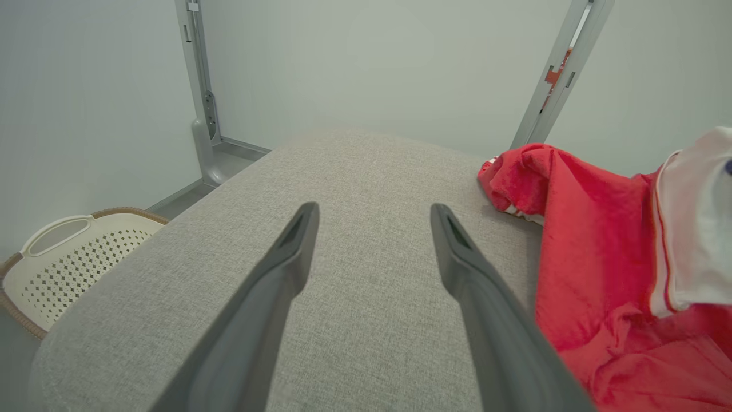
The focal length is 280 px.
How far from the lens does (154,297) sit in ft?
0.676

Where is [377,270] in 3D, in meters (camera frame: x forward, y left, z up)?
(0.237, -0.010, -0.063)

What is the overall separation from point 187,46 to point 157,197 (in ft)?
1.181

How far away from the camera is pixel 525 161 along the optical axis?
0.280 metres

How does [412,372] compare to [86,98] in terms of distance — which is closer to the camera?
[412,372]

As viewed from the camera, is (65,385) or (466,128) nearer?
(65,385)

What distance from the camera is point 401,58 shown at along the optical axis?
0.717 m

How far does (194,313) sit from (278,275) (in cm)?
16.9

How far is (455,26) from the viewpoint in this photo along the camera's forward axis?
64.6 centimetres

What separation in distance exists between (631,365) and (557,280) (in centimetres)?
6.5

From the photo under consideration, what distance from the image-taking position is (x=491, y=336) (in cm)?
6.2

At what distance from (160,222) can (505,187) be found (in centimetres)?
60.6

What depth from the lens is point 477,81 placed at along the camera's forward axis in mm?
688

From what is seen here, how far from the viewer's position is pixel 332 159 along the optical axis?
1.293ft

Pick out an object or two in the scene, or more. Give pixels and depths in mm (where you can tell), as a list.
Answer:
- wall (372,68): 751 mm
- garment (595,240)

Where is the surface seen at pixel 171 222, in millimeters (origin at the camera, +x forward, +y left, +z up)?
(291, 204, -28)

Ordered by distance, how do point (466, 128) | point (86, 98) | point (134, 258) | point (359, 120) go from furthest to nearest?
point (359, 120) > point (466, 128) > point (86, 98) > point (134, 258)

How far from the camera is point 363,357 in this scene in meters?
0.184
